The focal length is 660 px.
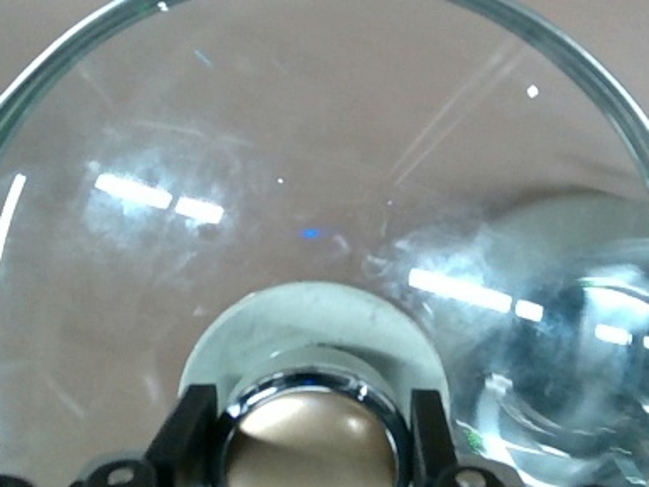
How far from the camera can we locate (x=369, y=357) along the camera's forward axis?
0.160 metres

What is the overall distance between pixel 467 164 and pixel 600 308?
0.184m

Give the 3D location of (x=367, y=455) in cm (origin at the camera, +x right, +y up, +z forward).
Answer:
(0.9, -4.4, 14.1)

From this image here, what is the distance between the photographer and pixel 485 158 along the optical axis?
415 millimetres

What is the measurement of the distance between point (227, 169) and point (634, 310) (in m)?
0.164

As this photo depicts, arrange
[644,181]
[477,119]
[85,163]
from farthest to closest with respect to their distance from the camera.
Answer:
1. [477,119]
2. [85,163]
3. [644,181]

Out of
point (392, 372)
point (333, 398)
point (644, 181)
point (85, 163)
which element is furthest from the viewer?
point (85, 163)

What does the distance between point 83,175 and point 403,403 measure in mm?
126

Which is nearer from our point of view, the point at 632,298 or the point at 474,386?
the point at 632,298

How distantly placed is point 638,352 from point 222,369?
0.164 metres

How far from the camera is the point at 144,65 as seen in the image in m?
0.213

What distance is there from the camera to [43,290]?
219 millimetres

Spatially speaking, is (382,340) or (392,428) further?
(382,340)

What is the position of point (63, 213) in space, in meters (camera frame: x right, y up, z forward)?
(-0.084, 0.010, 0.214)

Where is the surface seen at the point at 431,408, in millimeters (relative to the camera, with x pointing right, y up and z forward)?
(24, -37, 150)

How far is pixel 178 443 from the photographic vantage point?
0.134m

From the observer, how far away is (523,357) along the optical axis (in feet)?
0.886

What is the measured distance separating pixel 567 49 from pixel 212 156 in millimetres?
129

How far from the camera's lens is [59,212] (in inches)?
8.39

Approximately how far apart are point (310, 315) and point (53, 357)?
0.363ft

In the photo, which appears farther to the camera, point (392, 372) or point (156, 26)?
point (156, 26)

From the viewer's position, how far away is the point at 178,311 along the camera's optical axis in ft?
0.835

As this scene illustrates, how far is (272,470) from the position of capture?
0.466 feet
